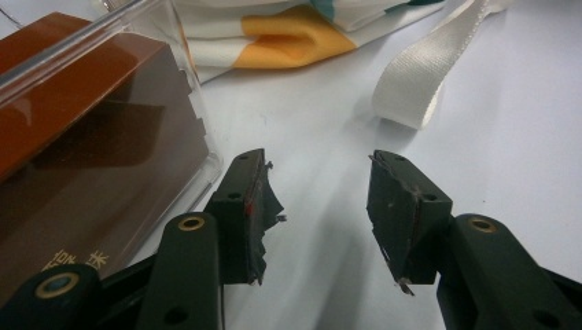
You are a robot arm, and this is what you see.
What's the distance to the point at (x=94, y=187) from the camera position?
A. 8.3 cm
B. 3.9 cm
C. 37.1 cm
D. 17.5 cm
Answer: A
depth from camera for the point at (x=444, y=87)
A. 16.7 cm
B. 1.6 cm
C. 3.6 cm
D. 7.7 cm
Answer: A
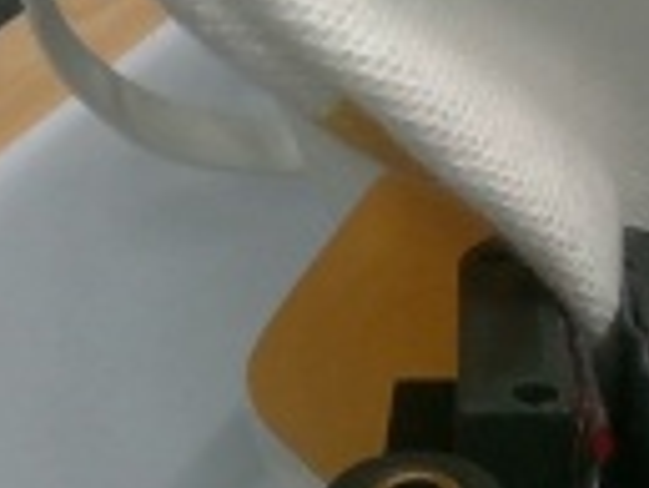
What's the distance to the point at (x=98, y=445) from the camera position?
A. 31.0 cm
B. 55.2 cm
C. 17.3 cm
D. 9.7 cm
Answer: A
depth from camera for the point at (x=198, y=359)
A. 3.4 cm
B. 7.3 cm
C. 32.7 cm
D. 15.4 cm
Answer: C
